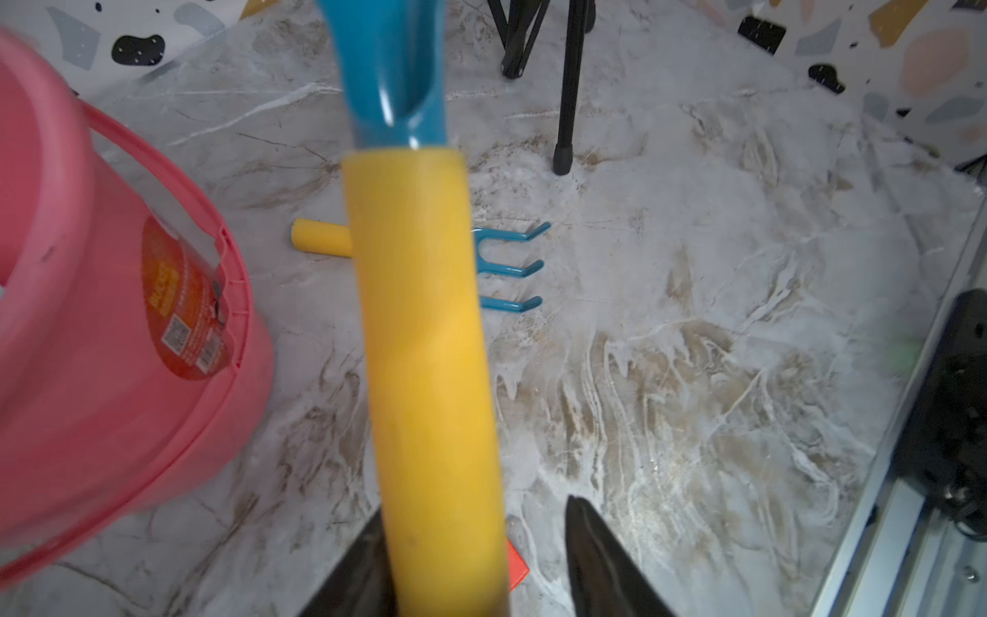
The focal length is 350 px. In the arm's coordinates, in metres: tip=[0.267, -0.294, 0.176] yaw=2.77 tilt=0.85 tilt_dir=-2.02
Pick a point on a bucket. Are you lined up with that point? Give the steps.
Bucket: pixel (139, 356)
Where the gripper would land if it went straight down: (488, 517)
Gap right in the picture ≈ -0.135 m
Gap up in the picture ≈ 0.049 m
Picture right, in the arm's axes = (cos(yaw), sin(yaw)) = (cos(2.77), sin(2.77)) = (-0.932, 0.363)
Picture up, in the arm's axes = (-sin(yaw), cos(yaw)) = (-0.363, -0.932)
Move = gap right × picture right + gap up × picture up = -0.135 × (-0.932, 0.363) + 0.049 × (-0.363, -0.932) = (0.108, -0.095) m
Goal = tip + move = (0.267, -0.294) + (0.108, -0.095) = (0.375, -0.389) m
Distance to move = √(0.108² + (-0.095)²) = 0.144 m
Lined up (within 0.02 m)? 0.144 ≥ 0.02, so no
